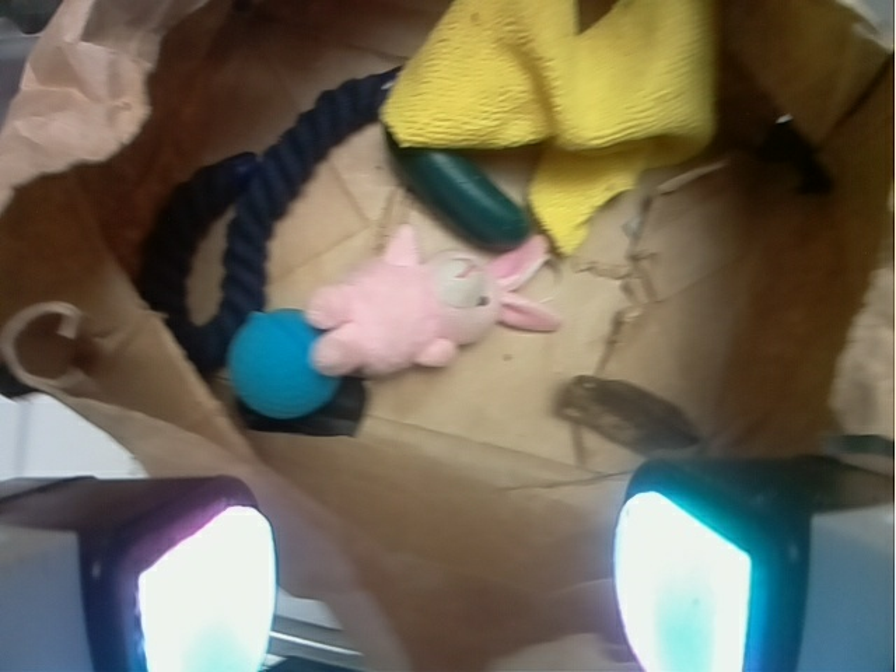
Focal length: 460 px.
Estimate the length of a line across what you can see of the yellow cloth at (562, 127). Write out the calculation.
True span ≈ 12.1 cm
Endpoints: (385, 127), (714, 127)
Span in pixels = 714 - 385 = 329 px
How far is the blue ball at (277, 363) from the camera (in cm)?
17.5
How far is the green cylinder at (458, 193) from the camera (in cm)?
17.8
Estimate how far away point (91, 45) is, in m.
0.10
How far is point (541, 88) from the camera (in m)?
0.15
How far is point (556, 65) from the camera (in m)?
0.14
